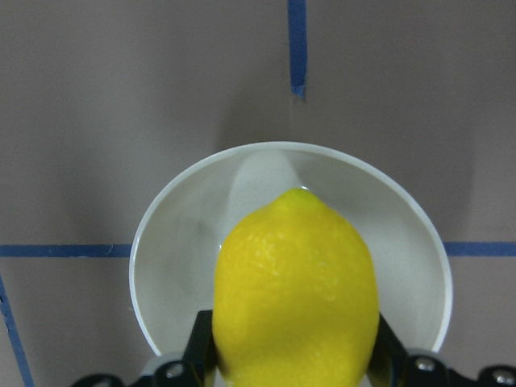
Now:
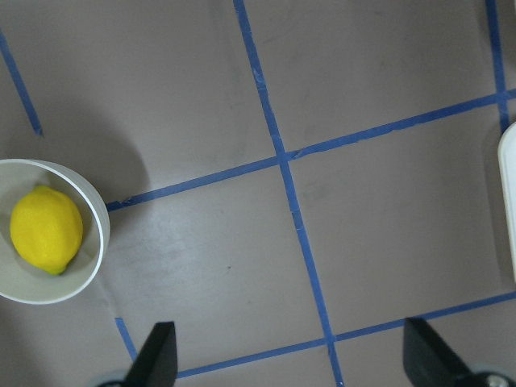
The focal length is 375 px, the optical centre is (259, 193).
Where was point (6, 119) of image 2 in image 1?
[249, 54]
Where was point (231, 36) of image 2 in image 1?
out of view
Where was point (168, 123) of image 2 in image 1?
out of view
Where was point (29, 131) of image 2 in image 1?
[283, 85]
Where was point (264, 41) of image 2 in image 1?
out of view
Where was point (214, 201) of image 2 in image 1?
out of view
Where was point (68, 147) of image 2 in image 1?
[343, 132]
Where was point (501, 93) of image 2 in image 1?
out of view
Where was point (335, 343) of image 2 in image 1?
out of view
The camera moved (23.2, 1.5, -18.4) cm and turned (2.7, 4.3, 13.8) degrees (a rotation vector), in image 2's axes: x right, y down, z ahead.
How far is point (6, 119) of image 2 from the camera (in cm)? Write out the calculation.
In image 1: (249, 54)
Lens distortion: small
Corrected for the turn = (249, 54) rotated by (-2.7, -4.3, -13.8) degrees = (191, 82)
Disparity in x = 191 − 6 = 185 px
Pixels from centre = 191 − 259 = -68 px
Depth = (focal length × move right − pixels from centre × move ahead) / disparity = (375 × 23.2 − (-68) × (-18.4)) / 185 = (8700 − 1251.2) / 185 = 7448.8 / 185 = 40.3 cm
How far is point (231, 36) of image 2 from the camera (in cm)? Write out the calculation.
In image 1: out of view, so can't triangulate
Estimated depth ≈ 37.6 cm
